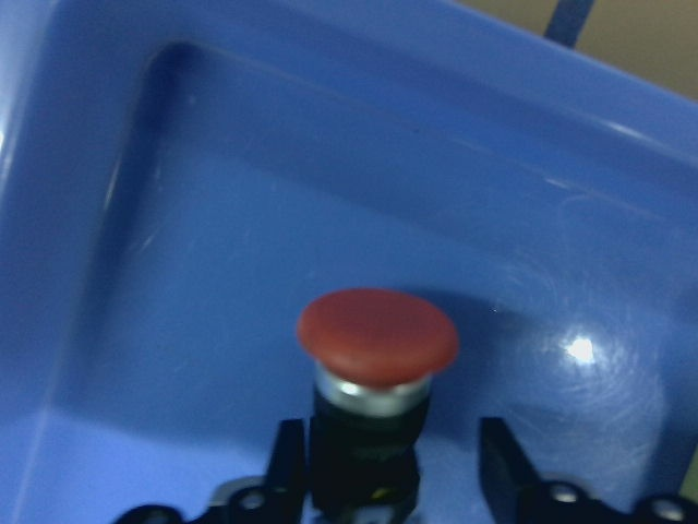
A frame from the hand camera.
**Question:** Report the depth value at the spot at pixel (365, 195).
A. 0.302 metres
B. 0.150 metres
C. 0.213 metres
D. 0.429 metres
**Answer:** B.

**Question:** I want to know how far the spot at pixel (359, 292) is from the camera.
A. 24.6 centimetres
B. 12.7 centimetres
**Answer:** B.

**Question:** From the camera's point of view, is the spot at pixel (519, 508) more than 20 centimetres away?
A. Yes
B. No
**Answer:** B.

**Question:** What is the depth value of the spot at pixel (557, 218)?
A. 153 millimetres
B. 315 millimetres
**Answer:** A.

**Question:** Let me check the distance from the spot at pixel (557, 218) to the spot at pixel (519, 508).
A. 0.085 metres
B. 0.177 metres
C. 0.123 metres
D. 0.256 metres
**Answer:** A.

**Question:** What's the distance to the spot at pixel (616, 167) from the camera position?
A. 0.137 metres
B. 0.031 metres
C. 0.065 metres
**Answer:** A.

